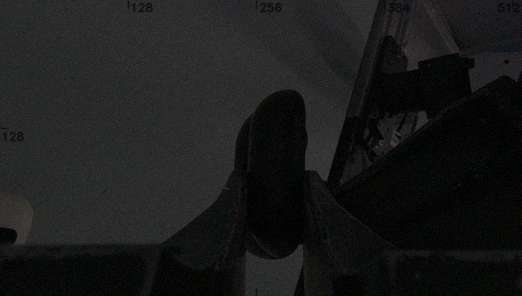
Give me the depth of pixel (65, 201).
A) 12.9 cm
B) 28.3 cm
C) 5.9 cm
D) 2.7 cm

B

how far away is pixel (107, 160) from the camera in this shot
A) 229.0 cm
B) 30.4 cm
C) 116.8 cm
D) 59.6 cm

B

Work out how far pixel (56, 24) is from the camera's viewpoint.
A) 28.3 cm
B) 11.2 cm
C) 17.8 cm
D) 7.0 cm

A

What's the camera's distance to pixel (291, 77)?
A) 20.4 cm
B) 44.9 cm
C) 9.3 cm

B

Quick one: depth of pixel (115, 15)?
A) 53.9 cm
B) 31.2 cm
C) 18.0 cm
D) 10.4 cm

B

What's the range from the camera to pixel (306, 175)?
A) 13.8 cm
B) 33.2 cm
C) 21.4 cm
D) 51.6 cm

A

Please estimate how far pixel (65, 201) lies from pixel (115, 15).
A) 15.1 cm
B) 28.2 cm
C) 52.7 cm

A

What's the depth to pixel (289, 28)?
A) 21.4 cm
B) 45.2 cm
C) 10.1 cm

B

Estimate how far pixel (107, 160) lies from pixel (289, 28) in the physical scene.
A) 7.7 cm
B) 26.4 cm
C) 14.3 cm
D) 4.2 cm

B

